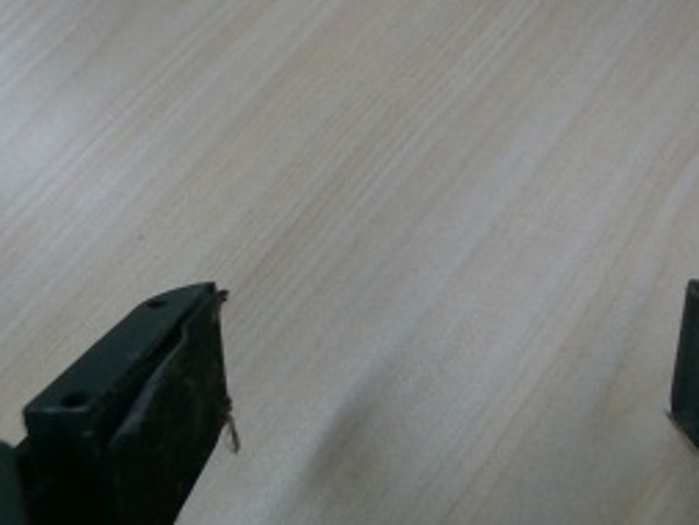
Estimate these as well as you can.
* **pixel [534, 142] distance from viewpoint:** 14.2 centimeters.
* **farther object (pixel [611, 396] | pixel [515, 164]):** Pixel [515, 164].
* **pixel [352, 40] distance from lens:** 17.4 centimeters.
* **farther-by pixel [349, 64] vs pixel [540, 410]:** 5.5 centimeters.
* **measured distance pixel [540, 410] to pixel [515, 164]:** 5.9 centimeters.
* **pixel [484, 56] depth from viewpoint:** 15.8 centimeters.
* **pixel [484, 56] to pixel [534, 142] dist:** 3.2 centimeters.
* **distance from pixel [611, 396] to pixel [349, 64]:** 11.2 centimeters.
